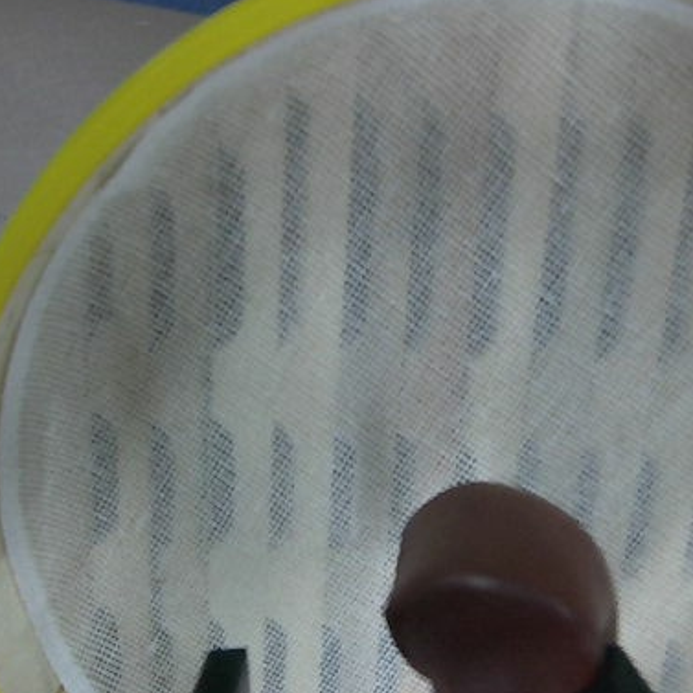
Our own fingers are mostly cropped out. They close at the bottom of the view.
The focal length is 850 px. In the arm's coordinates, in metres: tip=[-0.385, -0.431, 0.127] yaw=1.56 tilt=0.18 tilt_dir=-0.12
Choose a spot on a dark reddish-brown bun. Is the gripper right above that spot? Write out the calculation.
Dark reddish-brown bun: pixel (500, 576)
Spot straight below the gripper: (412, 690)
Offset right in the picture ≈ 0.013 m
Offset up in the picture ≈ 0.033 m
Picture right, in the arm's axes = (cos(yaw), sin(yaw)) = (cos(1.56), sin(1.56)) = (0.011, 1.000)
Picture up, in the arm's axes = (-sin(yaw), cos(yaw)) = (-1.000, 0.011)
Move = offset right × picture right + offset up × picture up = 0.013 × (0.011, 1.000) + 0.033 × (-1.000, 0.011) = (-0.033, 0.013) m
New position = tip + move = (-0.385, -0.431) + (-0.033, 0.013) = (-0.418, -0.418) m
Length of the move = √((-0.033)² + 0.013²) = 0.035 m
Lined up (within 0.02 m)? 0.035 ≥ 0.02, so no
